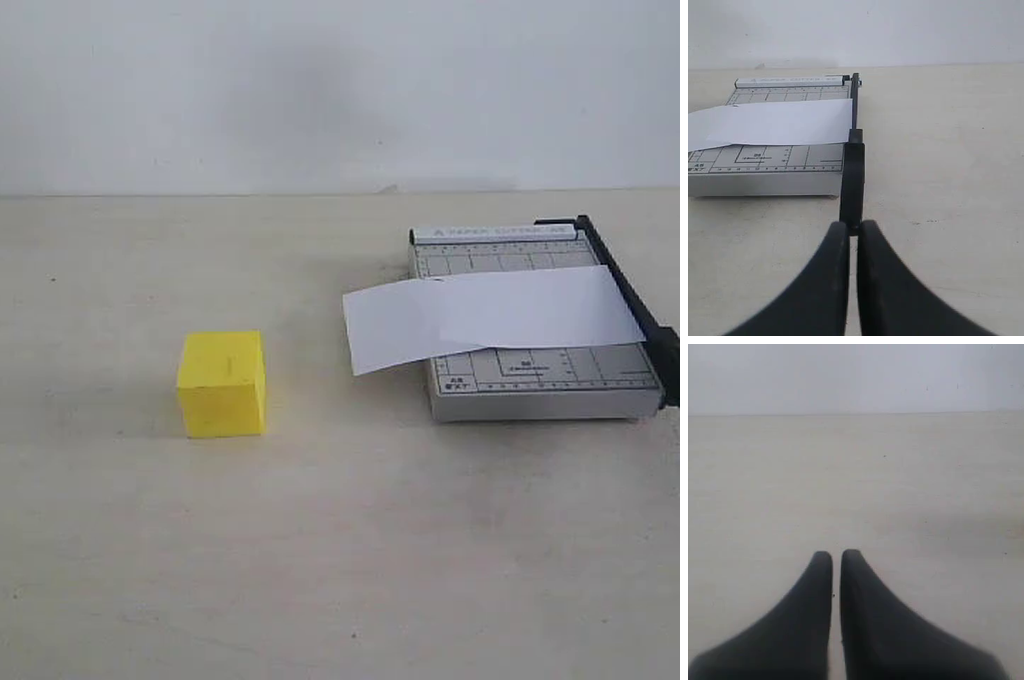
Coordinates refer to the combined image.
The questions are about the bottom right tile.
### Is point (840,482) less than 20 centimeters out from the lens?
no

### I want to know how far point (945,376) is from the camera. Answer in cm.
That's 61.0 centimeters.

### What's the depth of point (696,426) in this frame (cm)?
Estimated at 62.1 centimeters.

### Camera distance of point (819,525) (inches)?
15.7 inches from the camera.

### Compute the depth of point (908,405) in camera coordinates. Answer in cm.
Maybe 64.6 centimeters.

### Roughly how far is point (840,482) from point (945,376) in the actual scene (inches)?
Roughly 11.9 inches.

